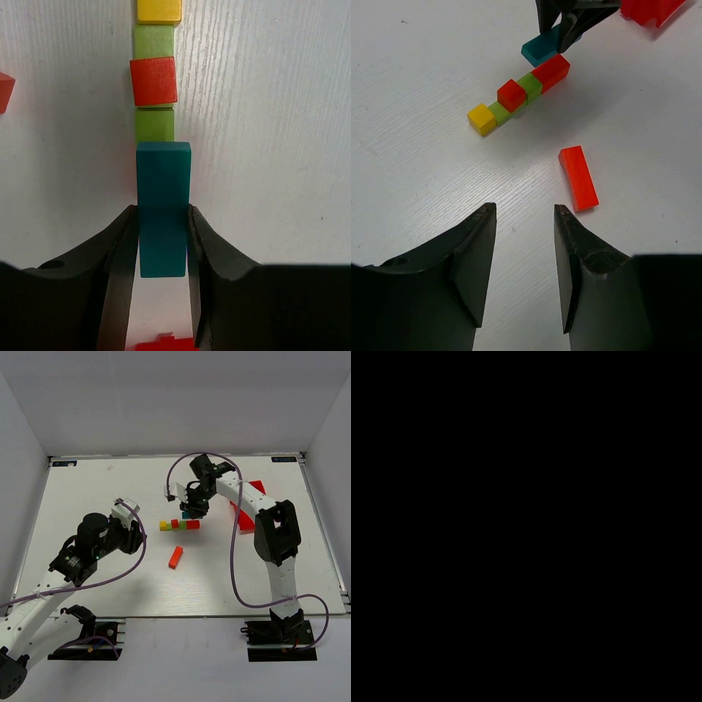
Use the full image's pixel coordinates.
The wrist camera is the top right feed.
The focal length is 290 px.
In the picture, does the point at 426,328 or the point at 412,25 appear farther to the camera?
the point at 412,25

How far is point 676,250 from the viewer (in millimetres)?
344

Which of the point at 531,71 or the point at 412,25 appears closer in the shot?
the point at 531,71

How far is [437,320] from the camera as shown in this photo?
0.07 m

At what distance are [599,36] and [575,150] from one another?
0.20 metres

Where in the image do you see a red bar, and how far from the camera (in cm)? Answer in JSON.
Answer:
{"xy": [551, 71], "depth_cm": 37.2}

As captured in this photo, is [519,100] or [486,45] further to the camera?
[486,45]

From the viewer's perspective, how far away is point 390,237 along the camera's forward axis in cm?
32.6

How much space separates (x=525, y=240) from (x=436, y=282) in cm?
27.6

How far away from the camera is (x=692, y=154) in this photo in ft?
1.25

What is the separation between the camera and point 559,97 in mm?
391

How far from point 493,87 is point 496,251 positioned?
215 mm

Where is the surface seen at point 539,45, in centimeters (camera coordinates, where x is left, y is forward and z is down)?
(-1.4, 31.7, -14.4)

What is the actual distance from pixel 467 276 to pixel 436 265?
2.3 centimetres

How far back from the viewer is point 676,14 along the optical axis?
0.45 meters

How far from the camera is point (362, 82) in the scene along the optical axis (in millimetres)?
377

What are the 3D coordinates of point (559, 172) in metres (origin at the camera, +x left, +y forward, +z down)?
(-0.041, 0.362, -0.004)

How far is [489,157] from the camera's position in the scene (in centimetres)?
36.1
